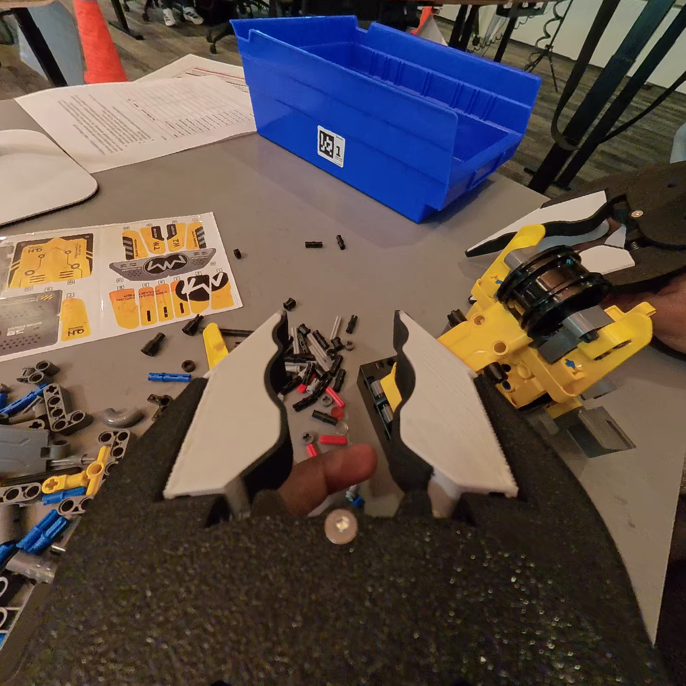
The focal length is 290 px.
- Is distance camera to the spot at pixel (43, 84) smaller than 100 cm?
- no
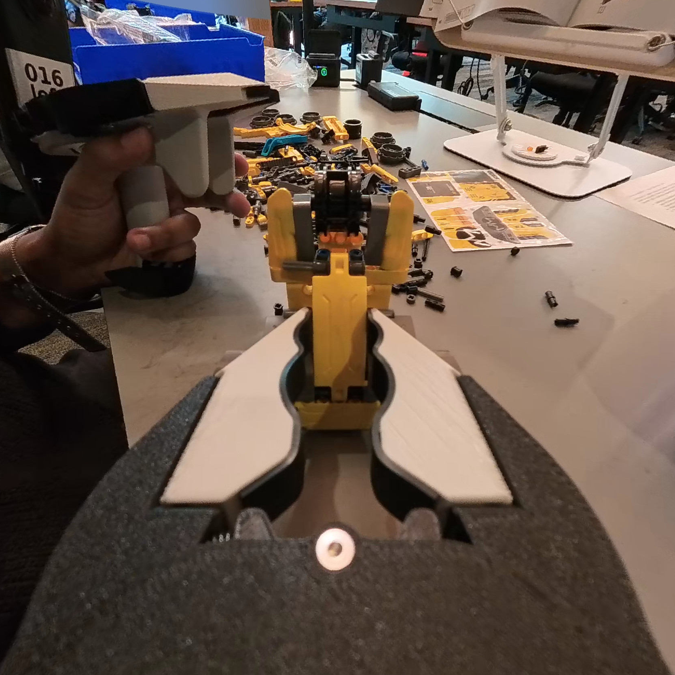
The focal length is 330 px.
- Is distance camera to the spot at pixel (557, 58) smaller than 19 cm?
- no
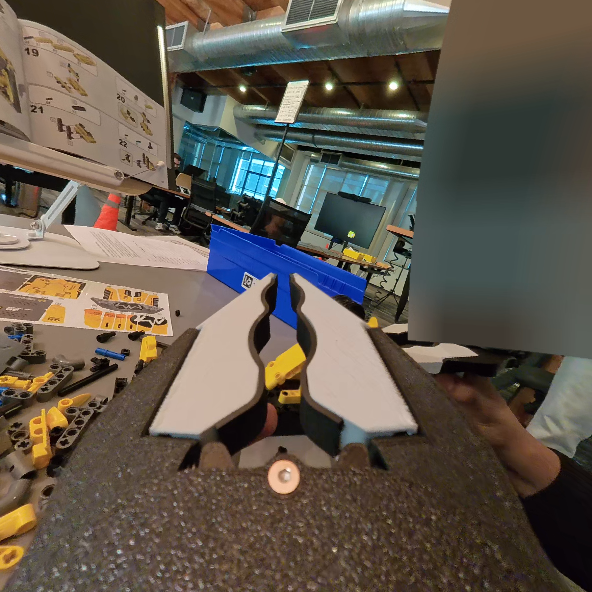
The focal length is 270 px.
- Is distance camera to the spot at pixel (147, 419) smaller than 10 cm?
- yes
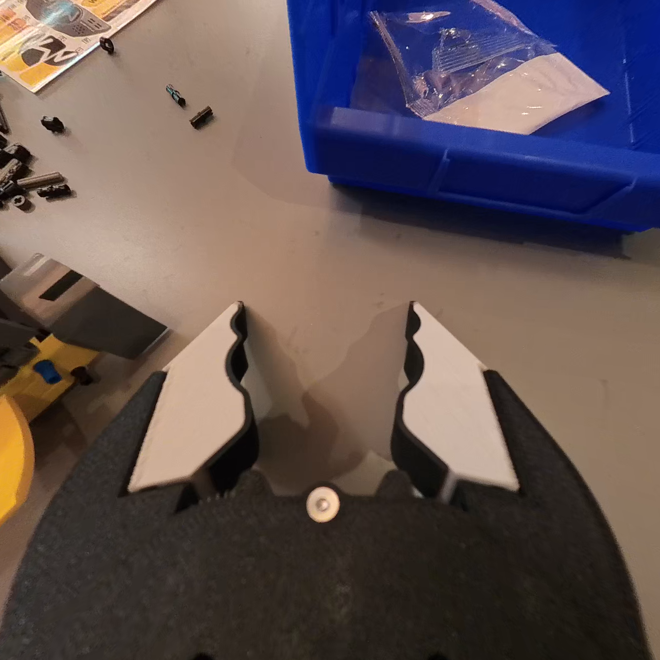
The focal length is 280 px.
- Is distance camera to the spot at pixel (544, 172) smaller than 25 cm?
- yes
